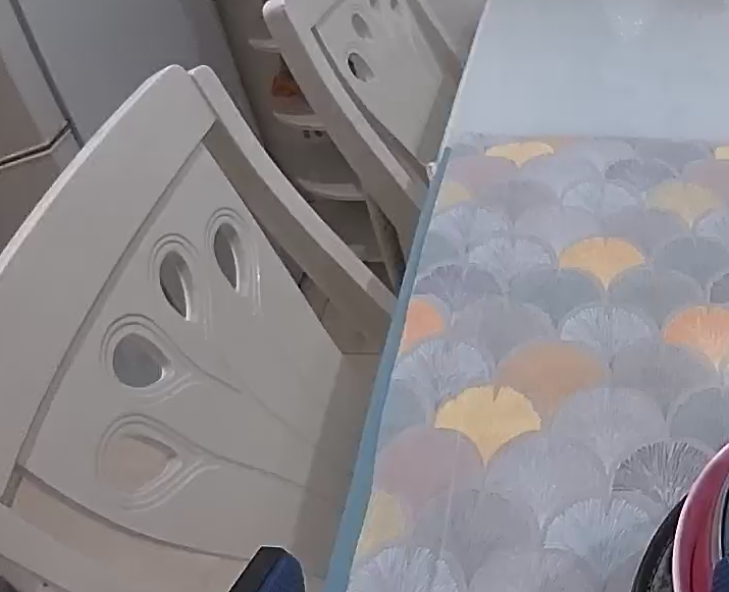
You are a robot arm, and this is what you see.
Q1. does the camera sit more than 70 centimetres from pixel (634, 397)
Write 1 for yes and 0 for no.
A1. 0

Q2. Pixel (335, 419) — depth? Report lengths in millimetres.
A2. It's roughly 523 millimetres from the lens.

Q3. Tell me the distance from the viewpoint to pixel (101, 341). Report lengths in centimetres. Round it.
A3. Around 35 centimetres.

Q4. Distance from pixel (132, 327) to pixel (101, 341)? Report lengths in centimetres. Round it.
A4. They're about 3 centimetres apart.

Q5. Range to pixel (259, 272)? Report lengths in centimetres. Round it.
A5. 49 centimetres or so.

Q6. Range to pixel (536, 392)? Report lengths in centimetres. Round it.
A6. Around 34 centimetres.

